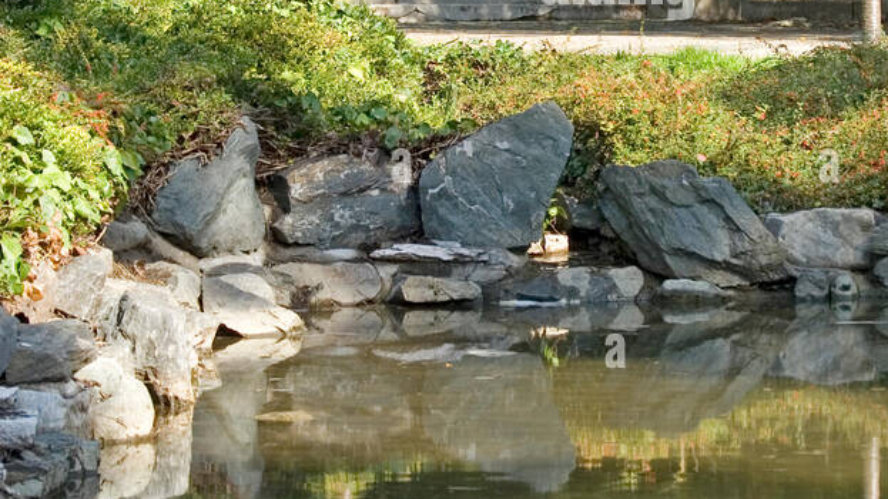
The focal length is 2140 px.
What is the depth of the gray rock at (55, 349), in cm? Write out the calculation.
Endpoints: (8, 361), (96, 353)
Physical span ≈ 35.5 cm
Apparent span = √((96 - 8)² + (361 - 353)²) = 88 px
Distance from the camera = focal length · physical span / apparent span = 2140 · 35.5 / 88 = 863.3 cm
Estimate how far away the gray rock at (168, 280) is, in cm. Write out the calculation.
Endpoints: (138, 268), (200, 305)
Physical span ≈ 35.9 cm
Apparent span = √((200 - 138)² + (305 - 268)²) = 72 px
Distance from the camera = focal length · physical span / apparent span = 2140 · 35.9 / 72 = 1067.0 cm
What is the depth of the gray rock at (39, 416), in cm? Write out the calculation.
Endpoints: (0, 416), (71, 416)
Physical span ≈ 26.7 cm
Apparent span = 71 - 0 = 71 px
Distance from the camera = focal length · physical span / apparent span = 2140 · 26.7 / 71 = 804.8 cm
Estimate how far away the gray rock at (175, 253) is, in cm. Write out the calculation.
Endpoints: (143, 233), (205, 269)
Physical span ≈ 37.2 cm
Apparent span = √((205 - 143)² + (269 - 233)²) = 72 px
Distance from the camera = focal length · physical span / apparent span = 2140 · 37.2 / 72 = 1105.7 cm
